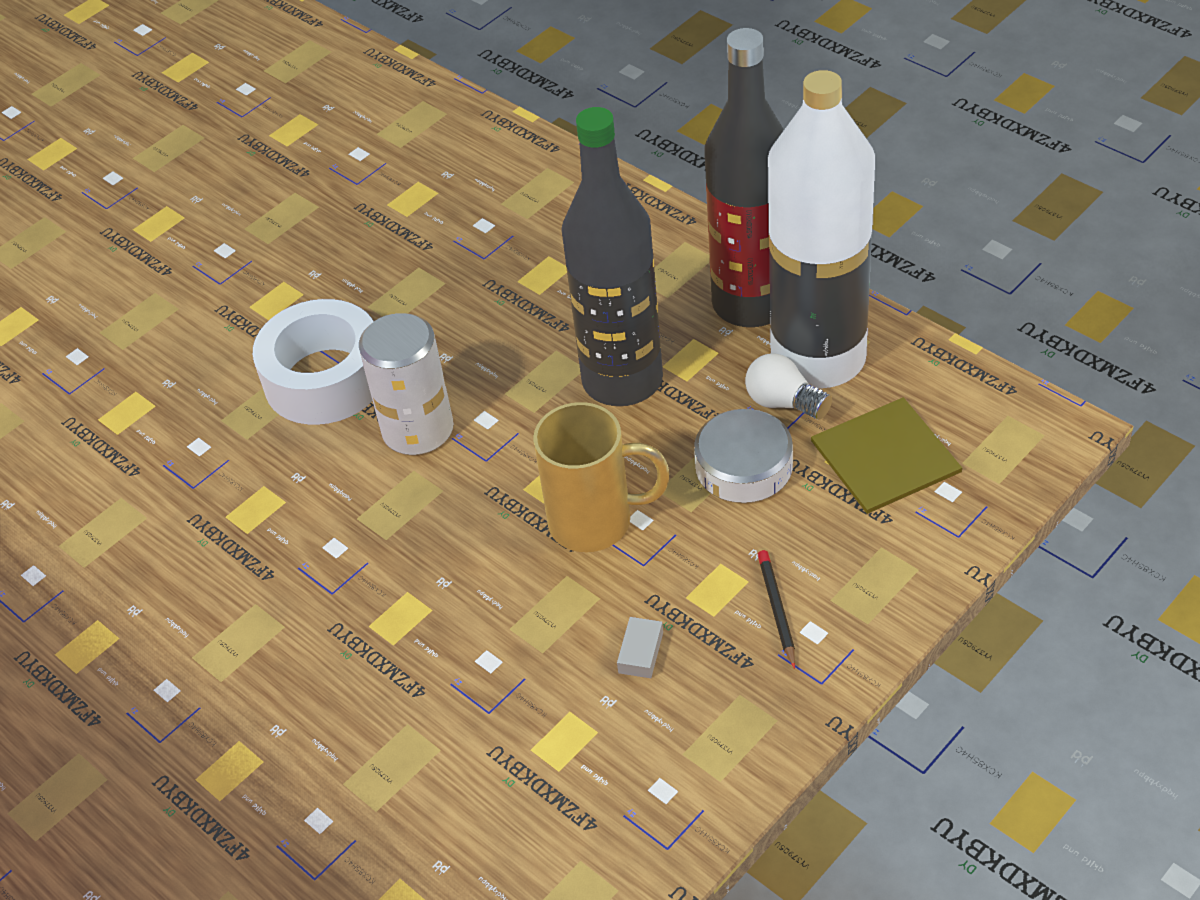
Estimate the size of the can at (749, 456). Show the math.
Actual size ≈ 8.3 cm
Endpoints: (695, 456), (792, 456)
Size in pixels = 792 − 695 = 97 px
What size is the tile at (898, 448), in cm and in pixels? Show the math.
Actual size ≈ 9.6 cm
Endpoints: (838, 475), (933, 433)
Size in pixels = √((933 − 838)² + (475 − 433)²) = 104 px
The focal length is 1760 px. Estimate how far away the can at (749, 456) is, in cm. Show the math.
Distance = focal length × actual size / size in pixels = 1760 × 8.3 / 97 = 150.6 cm
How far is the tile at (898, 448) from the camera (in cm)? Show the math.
Distance = focal length × actual size / size in pixels = 1760 × 9.6 / 104 = 162.5 cm
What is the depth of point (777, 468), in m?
1.505
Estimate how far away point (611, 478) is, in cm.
144.8
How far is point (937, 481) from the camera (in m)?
1.521
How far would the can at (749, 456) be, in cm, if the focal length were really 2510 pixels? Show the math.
Distance = focal length × actual size / size in pixels = 2510 × 8.3 / 97 = 214.8 cm
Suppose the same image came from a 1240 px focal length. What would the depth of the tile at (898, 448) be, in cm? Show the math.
Distance = focal length × actual size / size in pixels = 1240 × 9.6 / 104 = 114.5 cm
